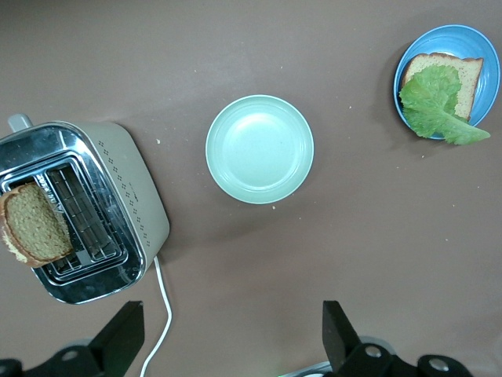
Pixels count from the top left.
- If the robot turns its camera a little to the right, does the toaster at (89, 169) move toward the middle of the view?
= no
- If the robot grabbed at the view's centre and missed the toaster at (89, 169), which way should the next attempt move, left or right?
= left
- Approaching the bread slice at (32, 233) to sweep it apart from the green lettuce leaf at (427, 96): come at it from the right or left, in camera terms?
= right
- Would a person facing the camera need to reach to their left to get the bread slice at (32, 233)?
= no
